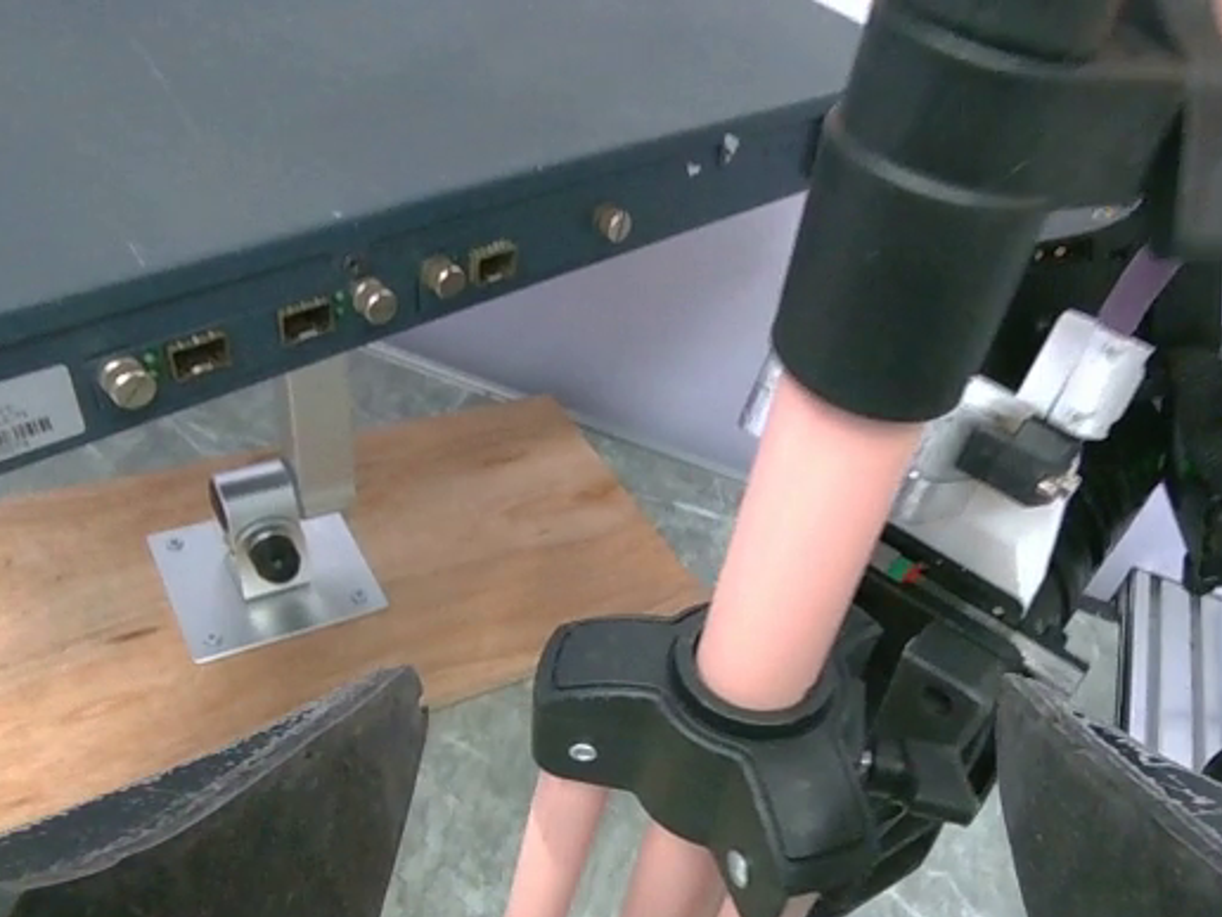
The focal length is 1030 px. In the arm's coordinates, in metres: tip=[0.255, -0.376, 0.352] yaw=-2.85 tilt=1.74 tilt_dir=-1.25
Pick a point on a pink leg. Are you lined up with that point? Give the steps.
Pink leg: at (678, 887)
Spot straight below the gripper: (706, 695)
Offset right in the picture ≈ 0.003 m
Offset up in the picture ≈ 0.001 m
Picture right, in the arm's axes = (cos(yaw), sin(yaw)) = (cos(-2.85), sin(-2.85)) = (-0.958, -0.287)
Picture up, in the arm's axes = (-sin(yaw), cos(yaw)) = (0.287, -0.958)
Move = offset right × picture right + offset up × picture up = 0.003 × (-0.958, -0.287) + 0.001 × (0.287, -0.958) = (-0.003, -0.002) m
Goal = tip + move = (0.255, -0.376) + (-0.003, -0.002) = (0.252, -0.378) m
Length of the move = √((-0.003)² + (-0.002)²) = 0.004 m
Lined up (within 0.02 m)? 0.004 < 0.02, so yes
